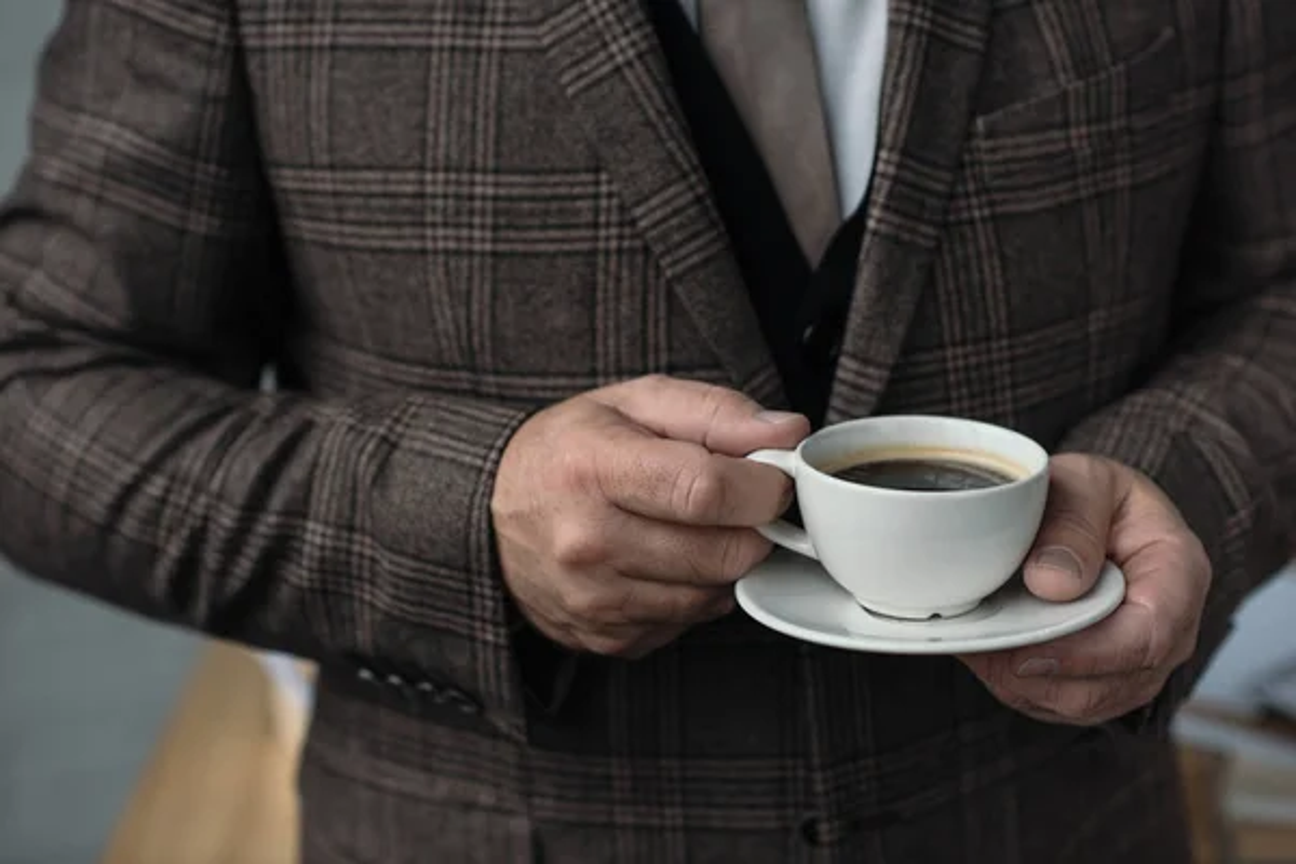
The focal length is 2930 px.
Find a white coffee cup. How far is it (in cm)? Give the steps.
Position in the image: (914, 521)
Edges: (761, 528), (1042, 519)
Span in pixels = √((1042 − 761)² + (528 − 519)²) = 281 px
Physical span ≈ 11.1 cm
Distance = focal length × physical span ÷ span in pixels = 2930 × 11.1 ÷ 281 = 115.7 cm
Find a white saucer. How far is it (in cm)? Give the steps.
Position in the image: (858, 627)
Edges: (741, 605), (1109, 614)
Span in pixels = √((1109 − 741)² + (614 − 605)²) = 368 px
Physical span ≈ 14.7 cm
Distance = focal length × physical span ÷ span in pixels = 2930 × 14.7 ÷ 368 = 117.0 cm
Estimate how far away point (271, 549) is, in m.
1.35
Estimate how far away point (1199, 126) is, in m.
1.41
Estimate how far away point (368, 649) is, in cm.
135.7
